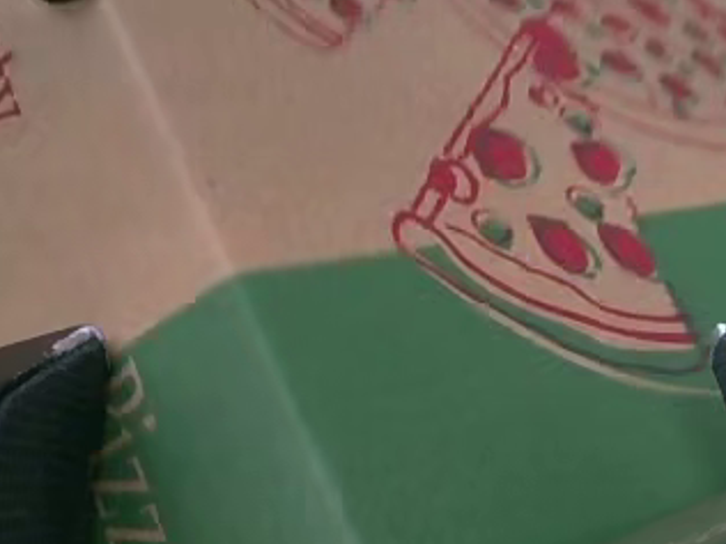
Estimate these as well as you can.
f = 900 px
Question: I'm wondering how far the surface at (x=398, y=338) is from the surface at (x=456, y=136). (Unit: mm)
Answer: around 46 mm

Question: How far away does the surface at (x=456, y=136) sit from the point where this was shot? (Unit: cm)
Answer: around 13.8 cm

